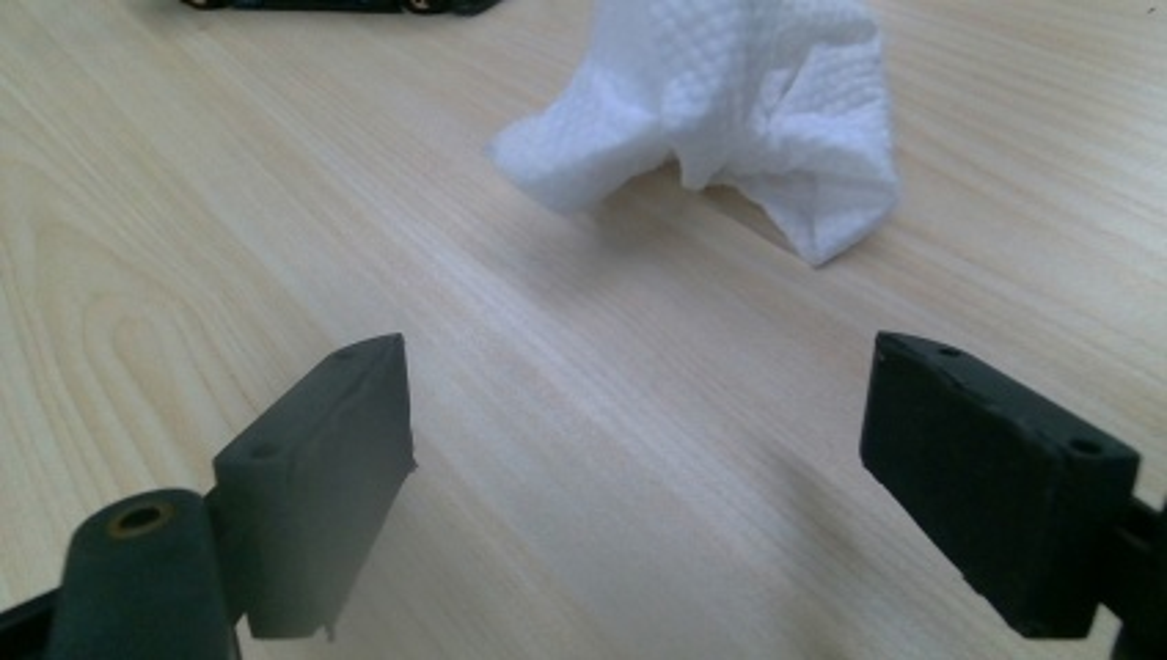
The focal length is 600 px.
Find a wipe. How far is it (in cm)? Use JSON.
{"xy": [730, 86], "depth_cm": 11.6}
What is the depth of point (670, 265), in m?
0.150
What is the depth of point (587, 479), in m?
0.123
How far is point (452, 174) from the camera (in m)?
0.172
